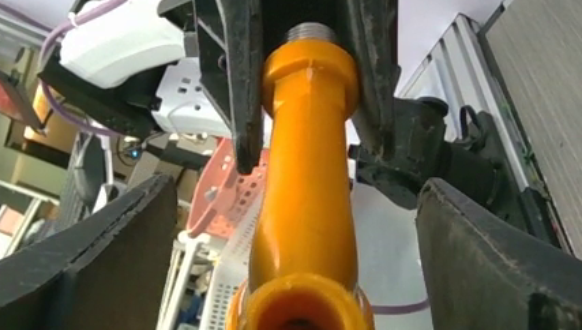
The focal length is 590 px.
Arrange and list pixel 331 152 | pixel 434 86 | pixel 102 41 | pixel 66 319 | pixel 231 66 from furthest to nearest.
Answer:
1. pixel 434 86
2. pixel 102 41
3. pixel 231 66
4. pixel 331 152
5. pixel 66 319

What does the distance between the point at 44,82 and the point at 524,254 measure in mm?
488

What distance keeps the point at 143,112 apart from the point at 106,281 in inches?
17.66

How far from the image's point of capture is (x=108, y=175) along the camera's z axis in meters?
0.763

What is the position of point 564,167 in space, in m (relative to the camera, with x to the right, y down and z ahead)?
(0.231, 0.001, 0.492)

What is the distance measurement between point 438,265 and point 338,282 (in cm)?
3.7

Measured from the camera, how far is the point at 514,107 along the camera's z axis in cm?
59.7

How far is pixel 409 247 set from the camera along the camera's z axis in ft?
2.247

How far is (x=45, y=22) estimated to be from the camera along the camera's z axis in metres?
0.852

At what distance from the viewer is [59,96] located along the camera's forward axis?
0.507 meters

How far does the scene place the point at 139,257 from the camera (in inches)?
4.75

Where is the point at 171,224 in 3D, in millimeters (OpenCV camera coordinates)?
(-29, 14, 148)

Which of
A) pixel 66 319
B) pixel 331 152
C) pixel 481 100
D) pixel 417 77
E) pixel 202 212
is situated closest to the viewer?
pixel 66 319

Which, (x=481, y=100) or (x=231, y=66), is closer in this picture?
(x=231, y=66)

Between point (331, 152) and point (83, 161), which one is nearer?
point (331, 152)

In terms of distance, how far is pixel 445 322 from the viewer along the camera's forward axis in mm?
123

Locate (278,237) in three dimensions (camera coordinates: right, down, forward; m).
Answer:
(-0.002, 0.013, 0.105)

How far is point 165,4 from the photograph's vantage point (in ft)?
1.206

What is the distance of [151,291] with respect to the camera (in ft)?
0.430

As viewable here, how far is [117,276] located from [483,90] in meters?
0.608

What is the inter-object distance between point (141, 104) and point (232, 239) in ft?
1.825

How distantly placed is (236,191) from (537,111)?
21.97 inches

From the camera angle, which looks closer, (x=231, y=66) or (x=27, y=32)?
(x=231, y=66)
